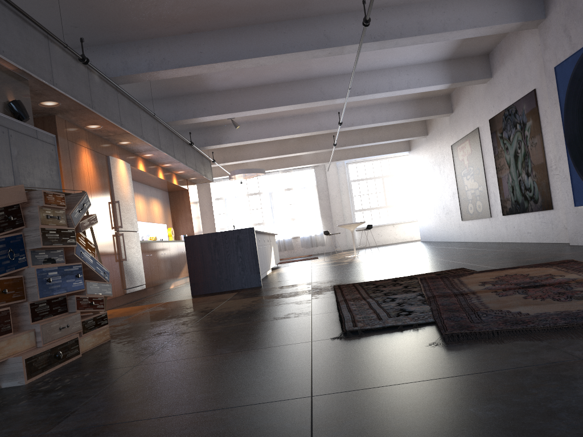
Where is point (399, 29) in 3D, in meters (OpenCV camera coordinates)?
(1.30, -3.02, 7.63)

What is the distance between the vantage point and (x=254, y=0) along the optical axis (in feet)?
22.5

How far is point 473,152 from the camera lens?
483 inches

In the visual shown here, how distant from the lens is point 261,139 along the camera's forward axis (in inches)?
531

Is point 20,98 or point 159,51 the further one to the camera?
point 159,51

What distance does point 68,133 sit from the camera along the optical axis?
6925mm

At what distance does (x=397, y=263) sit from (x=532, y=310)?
612 centimetres

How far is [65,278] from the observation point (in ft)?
12.5

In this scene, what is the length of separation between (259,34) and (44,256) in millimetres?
5190

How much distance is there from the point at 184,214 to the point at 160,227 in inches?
32.3

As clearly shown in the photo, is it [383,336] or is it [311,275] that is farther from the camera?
[311,275]

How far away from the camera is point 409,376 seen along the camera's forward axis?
2126mm

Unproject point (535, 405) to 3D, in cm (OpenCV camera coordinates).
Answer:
(72, 57, 162)

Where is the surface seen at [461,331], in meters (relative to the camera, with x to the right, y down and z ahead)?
(0.79, 0.54, 2.69)

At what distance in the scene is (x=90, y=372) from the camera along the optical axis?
10.2ft

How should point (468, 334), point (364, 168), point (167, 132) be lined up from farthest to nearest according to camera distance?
1. point (364, 168)
2. point (167, 132)
3. point (468, 334)

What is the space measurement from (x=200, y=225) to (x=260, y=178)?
7.88 meters

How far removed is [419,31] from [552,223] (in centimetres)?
404

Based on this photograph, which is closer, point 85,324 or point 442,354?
point 442,354

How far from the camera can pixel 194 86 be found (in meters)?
10.0

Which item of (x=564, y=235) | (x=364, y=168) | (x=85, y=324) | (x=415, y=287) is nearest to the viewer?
(x=85, y=324)

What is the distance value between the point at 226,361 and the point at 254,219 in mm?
19208

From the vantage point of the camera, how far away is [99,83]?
701 cm
